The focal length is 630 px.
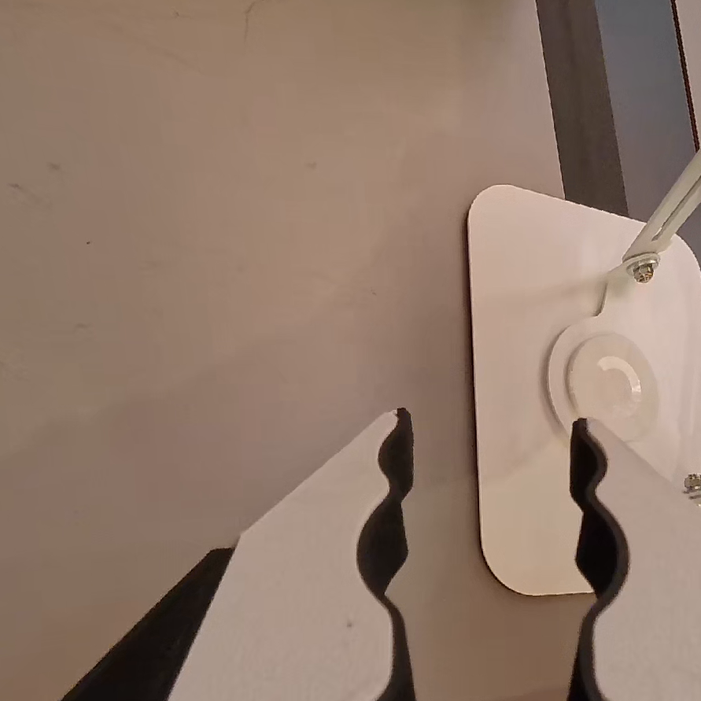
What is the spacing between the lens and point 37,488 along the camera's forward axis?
266 mm

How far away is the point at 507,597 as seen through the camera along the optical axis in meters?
0.291

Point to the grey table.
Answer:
(65, 138)

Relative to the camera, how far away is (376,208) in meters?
0.349

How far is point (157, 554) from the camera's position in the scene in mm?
265

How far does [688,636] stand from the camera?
0.218ft

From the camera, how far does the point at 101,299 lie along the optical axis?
29.8cm

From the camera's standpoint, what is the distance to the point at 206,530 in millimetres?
272

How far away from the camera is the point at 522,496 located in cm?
30.8
